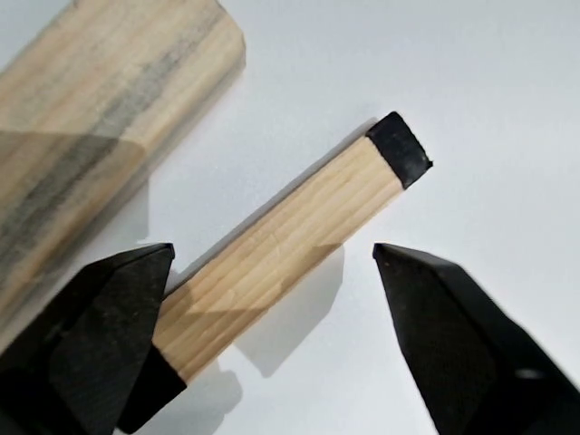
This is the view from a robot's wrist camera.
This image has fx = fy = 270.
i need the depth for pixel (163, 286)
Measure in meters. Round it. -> 0.09
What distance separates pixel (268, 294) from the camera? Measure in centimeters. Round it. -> 11
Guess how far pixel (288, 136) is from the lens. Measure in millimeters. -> 118
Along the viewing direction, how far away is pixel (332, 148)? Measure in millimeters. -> 121
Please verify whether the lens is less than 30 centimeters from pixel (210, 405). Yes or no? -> Yes
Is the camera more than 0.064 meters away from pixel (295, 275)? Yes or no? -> Yes
